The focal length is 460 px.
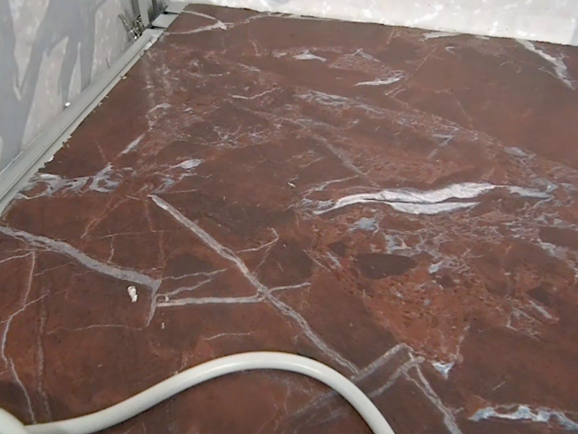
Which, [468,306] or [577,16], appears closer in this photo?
[468,306]

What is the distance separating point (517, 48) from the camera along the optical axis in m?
0.374

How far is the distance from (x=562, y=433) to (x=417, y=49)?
0.266m

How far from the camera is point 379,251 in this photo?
0.240 meters

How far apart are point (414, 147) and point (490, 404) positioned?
0.486 feet

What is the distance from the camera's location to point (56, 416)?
0.174 meters

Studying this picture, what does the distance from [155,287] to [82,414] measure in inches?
2.43

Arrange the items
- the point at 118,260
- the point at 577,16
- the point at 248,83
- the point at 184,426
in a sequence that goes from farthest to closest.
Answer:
the point at 577,16
the point at 248,83
the point at 118,260
the point at 184,426

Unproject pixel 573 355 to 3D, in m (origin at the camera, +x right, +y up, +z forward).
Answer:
(0.113, -0.053, 0.209)

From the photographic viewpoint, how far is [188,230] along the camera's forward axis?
0.243 meters

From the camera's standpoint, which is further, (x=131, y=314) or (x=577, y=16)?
(x=577, y=16)

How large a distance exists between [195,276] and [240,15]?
26.7 cm

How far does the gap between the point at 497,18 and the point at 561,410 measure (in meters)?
0.323

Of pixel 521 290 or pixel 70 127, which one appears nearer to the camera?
pixel 521 290

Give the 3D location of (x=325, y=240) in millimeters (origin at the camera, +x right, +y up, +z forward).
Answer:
(16, -11, 243)

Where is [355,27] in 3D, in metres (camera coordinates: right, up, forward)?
(0.051, 0.146, 0.394)

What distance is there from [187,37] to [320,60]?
115 mm

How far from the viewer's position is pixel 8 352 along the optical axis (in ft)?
0.624

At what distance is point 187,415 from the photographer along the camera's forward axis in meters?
0.179

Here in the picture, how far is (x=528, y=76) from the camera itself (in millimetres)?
348

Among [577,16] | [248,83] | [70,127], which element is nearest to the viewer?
[70,127]

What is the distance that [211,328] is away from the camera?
205mm

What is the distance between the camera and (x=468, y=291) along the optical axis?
22.7cm
